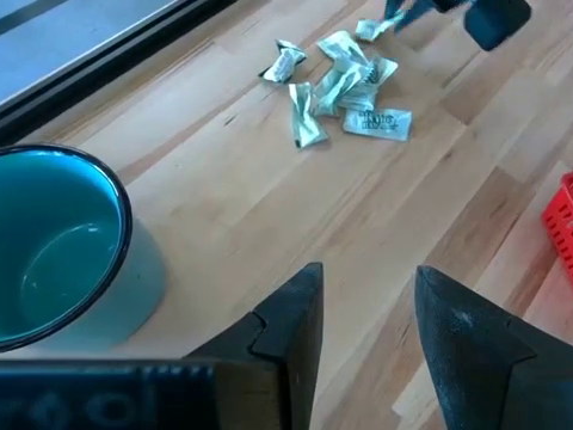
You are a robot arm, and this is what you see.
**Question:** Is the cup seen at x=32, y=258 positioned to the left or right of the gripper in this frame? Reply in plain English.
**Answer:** Left, no doubt.

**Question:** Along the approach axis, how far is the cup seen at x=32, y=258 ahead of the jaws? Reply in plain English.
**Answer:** 14.2 cm or so.

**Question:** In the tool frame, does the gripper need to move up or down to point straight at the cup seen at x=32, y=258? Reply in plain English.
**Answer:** Move the gripper down.

